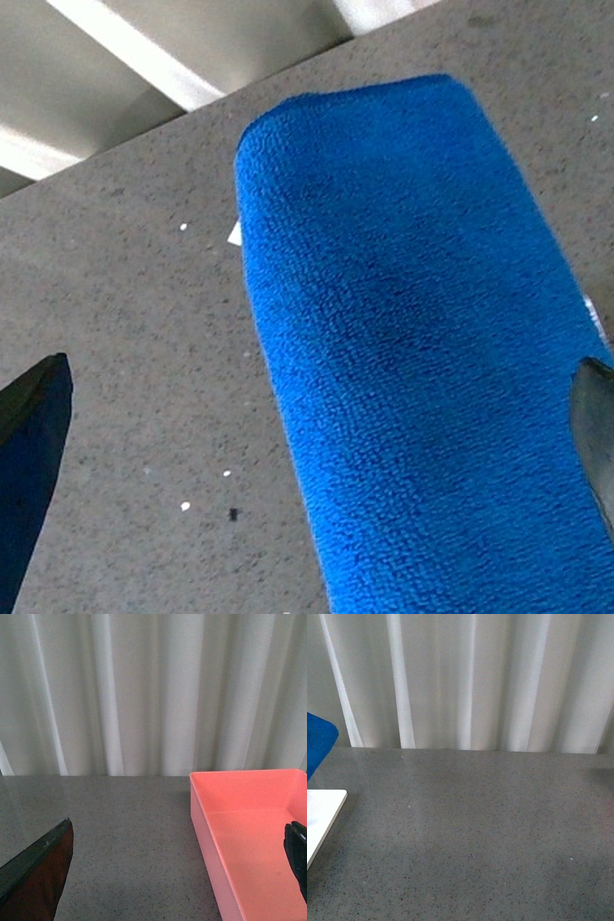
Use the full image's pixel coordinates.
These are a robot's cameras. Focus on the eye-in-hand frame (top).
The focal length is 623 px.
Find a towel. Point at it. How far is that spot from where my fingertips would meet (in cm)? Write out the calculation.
Where the fingertips would meet: pixel (311, 380), depth ≈ 10.2 cm
Towel: pixel (414, 352), depth ≈ 19.1 cm
Forward = object depth − fingertip depth = 19.1 − 10.2 = 8.9 cm
Right of the fingertips ≈ 3.9 cm
Down from the fingertips ≈ 1.0 cm
Straight-line distance = √(forward² + right² + down²) = √(8.9² + 3.9² + 1.0²) = 9.8 cm
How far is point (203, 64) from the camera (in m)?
0.412
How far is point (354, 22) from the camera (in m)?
0.418
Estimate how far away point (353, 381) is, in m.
0.189
